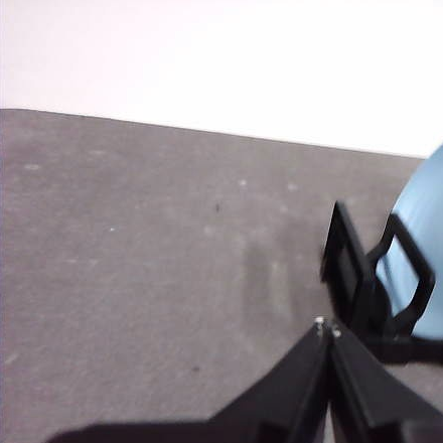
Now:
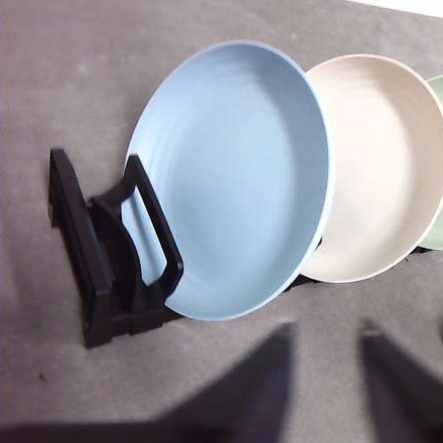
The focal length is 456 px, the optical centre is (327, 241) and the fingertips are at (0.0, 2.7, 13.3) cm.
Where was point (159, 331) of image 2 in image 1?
[405, 368]
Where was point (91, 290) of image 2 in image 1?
[356, 285]
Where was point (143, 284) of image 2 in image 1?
[393, 316]
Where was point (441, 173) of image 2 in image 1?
out of view
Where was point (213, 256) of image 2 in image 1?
out of view
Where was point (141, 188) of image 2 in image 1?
[399, 235]
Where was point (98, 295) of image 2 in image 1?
[366, 281]
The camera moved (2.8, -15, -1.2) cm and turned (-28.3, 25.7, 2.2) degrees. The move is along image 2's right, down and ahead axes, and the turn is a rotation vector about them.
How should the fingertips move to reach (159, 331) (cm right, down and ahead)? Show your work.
In image 1: (405, 368)
Lens distortion: small
Without the rotation = (405, 368) rotated by (28.3, -25.7, -2.2) degrees = (193, 135)
Parallax in y = 135 - 331 = -196 px
Pixels from centre = 135 - 241 = -106 px
Depth = (focal length · move down - pixels from centre · move ahead) / parallax = (456 · (-15) - (-106) · (-1.2)) / (-196) = (-6840 - 127.2) / (-196) = -6967.2 / (-196) = 35.5 cm
Right of the camera = (x - centre x) · depth / focal length = (159 - 327) · 35.5 / 456 = -13.1 cm
Down from the camera = (y - centre y) · depth / focal length = (331 - 241) · 35.5 / 456 = 7.0 cm
Offset = (right, down, depth) - fingertips = (-13.1, 7.0, 35.5) - (0.0, 2.7, 13.3) = (-13.1, 4.3, 22.2) cm
Would closing now pinch that exact spot? no
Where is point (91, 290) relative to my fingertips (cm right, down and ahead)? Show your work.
In image 1: (356, 285)
Lens distortion: small
Without the rotation = (356, 285) rotated by (28.3, -25.7, -2.2) degrees = (128, 42)
Parallax in y = 42 - 290 = -248 px
Pixels from centre = 42 - 241 = -199 px
Depth = (focal length · move down - pixels from centre · move ahead) / parallax = (456 · (-15) - (-199) · (-1.2)) / (-248) = (-6840 - 238.8) / (-248) = -7078.8 / (-248) = 28.5 cm
Right of the camera = (x - centre x) · depth / focal length = (91 - 327) · 28.5 / 456 = -14.8 cm
Down from the camera = (y - centre y) · depth / focal length = (290 - 241) · 28.5 / 456 = 3.1 cm
Offset = (right, down, depth) - fingertips = (-14.8, 3.1, 28.5) - (0.0, 2.7, 13.3) = (-14.8, 0.4, 15.2) cm
Would closing now pinch that exact spot? no
